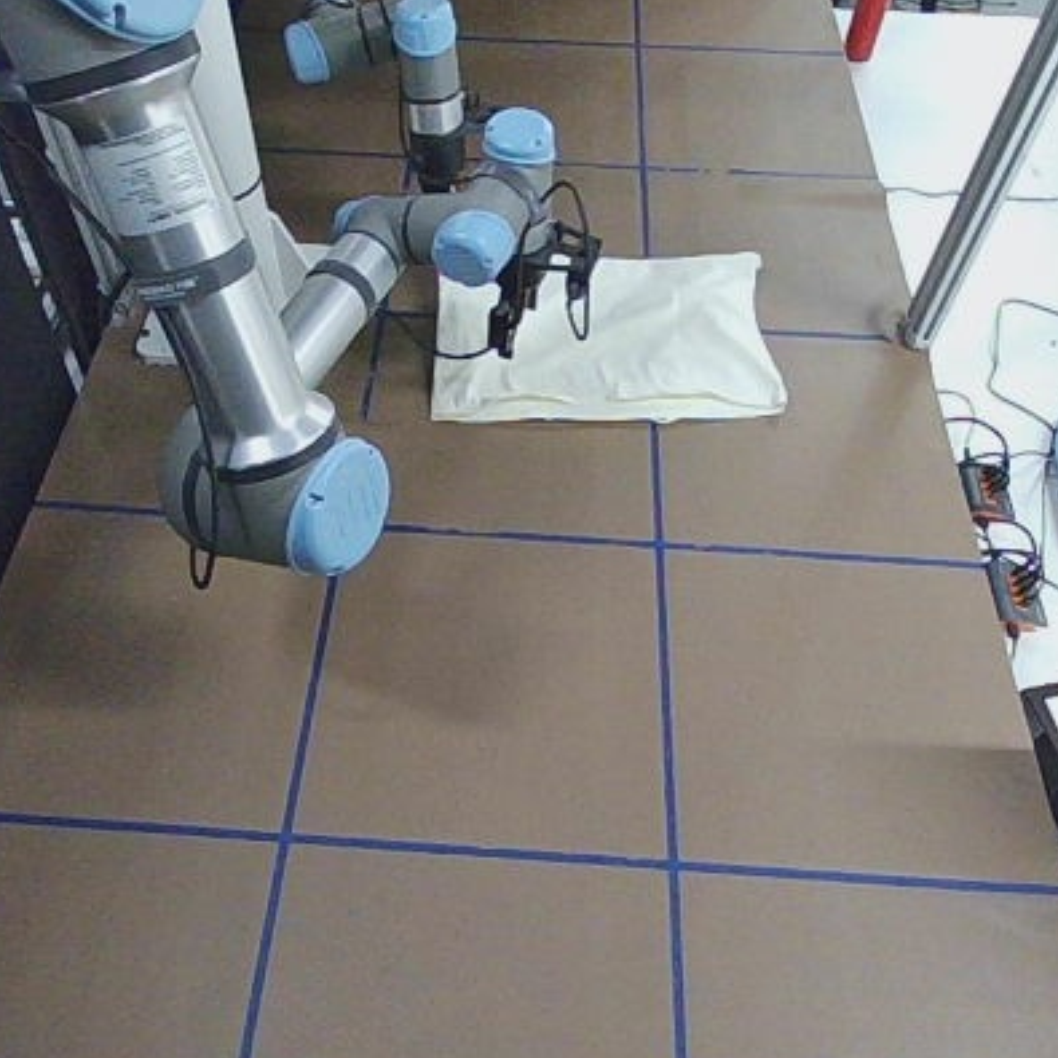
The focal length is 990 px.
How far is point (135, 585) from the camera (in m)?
1.198
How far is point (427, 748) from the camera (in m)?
1.075
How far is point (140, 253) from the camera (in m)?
0.692
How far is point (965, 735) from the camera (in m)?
1.086
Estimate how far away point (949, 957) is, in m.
0.952
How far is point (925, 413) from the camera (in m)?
1.360
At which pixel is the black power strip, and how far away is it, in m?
(1016, 579), 1.283 m
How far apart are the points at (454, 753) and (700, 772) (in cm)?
26.5
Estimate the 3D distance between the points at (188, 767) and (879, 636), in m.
0.801
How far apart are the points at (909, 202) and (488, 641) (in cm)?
125.6
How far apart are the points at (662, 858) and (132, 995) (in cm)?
53.0
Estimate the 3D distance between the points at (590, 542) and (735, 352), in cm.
39.2
